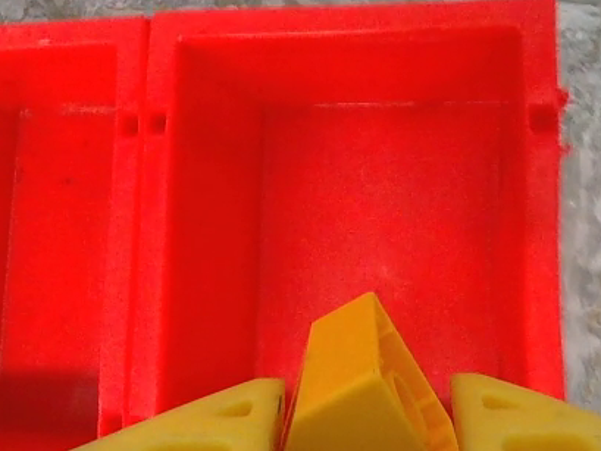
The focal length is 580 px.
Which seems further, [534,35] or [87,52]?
[87,52]

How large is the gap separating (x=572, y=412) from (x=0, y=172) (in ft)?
0.873

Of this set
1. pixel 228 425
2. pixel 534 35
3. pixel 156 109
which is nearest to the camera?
pixel 228 425

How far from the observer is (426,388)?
0.299 ft

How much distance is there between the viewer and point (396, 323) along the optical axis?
0.227 metres

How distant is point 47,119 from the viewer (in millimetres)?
275

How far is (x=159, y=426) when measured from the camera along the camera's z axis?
0.077 m

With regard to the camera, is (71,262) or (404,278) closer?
(404,278)

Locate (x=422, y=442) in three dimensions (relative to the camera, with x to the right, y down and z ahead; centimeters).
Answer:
(1.6, 2.8, 7.4)

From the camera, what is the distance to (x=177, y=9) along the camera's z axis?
26.3cm

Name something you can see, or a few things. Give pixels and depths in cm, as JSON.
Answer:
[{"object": "orange-yellow brick", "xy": [357, 416], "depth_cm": 7.4}]

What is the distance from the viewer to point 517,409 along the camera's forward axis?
0.248ft

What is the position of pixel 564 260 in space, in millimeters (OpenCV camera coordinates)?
(102, 14, 213)

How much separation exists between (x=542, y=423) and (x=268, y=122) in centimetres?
18.8

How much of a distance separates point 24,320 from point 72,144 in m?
0.082

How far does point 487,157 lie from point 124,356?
0.483 feet

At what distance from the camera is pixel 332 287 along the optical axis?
235mm

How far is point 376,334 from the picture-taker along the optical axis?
0.287 feet
